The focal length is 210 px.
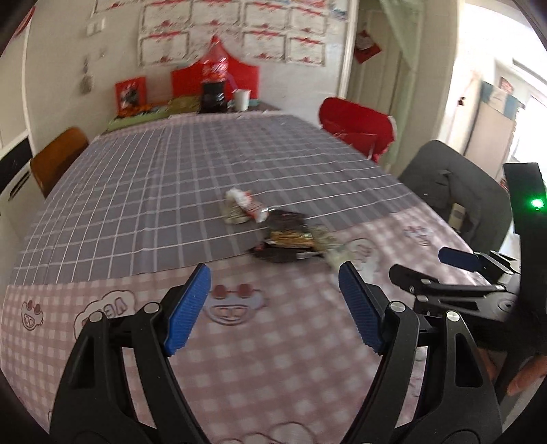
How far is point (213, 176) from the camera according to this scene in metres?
0.380

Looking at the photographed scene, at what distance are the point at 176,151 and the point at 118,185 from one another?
173 mm

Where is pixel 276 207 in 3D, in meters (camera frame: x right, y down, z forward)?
(0.002, -0.005, 0.319)

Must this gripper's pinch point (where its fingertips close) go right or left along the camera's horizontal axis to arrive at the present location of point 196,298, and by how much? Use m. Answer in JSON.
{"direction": "left", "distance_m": 0.038}

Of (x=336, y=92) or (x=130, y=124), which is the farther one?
(x=336, y=92)

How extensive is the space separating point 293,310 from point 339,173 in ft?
1.039

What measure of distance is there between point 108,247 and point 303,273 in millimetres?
262

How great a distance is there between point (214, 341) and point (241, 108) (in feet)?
2.918

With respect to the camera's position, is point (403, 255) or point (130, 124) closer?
point (403, 255)

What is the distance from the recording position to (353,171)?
0.442m

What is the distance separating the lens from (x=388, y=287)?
21.6 cm

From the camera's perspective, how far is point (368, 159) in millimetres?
510

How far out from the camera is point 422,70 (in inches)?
51.88

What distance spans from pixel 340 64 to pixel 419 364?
1.579 metres

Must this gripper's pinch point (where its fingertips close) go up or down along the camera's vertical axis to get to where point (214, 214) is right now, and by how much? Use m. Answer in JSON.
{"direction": "up", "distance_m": 0.030}

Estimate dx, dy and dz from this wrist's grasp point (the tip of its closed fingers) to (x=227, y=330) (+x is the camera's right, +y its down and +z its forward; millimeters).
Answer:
(-44, 76, 40)

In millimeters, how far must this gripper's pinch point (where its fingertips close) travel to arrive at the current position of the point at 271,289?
93

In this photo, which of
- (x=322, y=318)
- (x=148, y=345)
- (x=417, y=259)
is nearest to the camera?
(x=148, y=345)

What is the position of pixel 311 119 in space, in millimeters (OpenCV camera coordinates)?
(250, -633, 1352)

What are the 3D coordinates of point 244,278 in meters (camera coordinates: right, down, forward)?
(-0.033, 0.073, 0.219)

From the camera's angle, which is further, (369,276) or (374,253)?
(374,253)

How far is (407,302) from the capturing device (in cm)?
19.8

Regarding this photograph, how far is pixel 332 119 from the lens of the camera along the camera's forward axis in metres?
1.014

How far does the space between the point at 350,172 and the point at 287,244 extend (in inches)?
11.00

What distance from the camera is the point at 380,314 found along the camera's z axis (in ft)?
0.224

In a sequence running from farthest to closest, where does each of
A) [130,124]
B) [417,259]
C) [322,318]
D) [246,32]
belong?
[246,32]
[130,124]
[417,259]
[322,318]

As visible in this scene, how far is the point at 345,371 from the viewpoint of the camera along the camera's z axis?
0.141 meters
